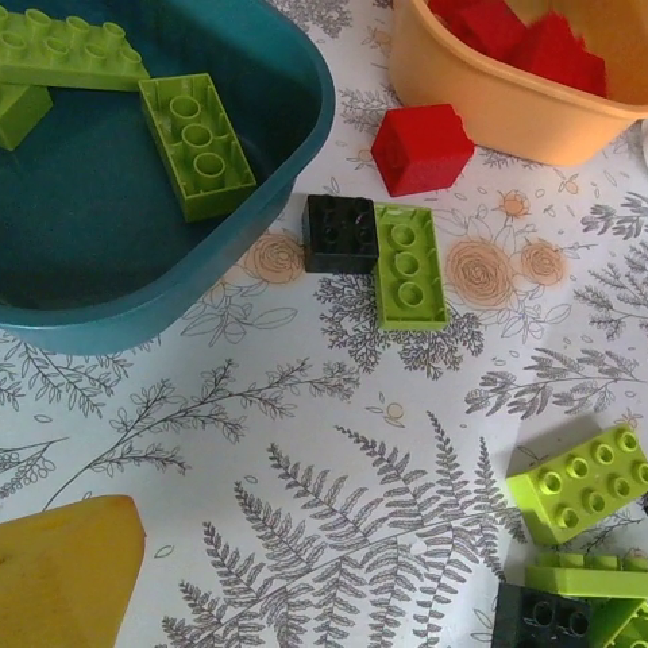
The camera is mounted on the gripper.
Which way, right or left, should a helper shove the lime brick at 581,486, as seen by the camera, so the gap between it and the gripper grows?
right
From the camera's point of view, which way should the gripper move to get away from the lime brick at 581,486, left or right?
left
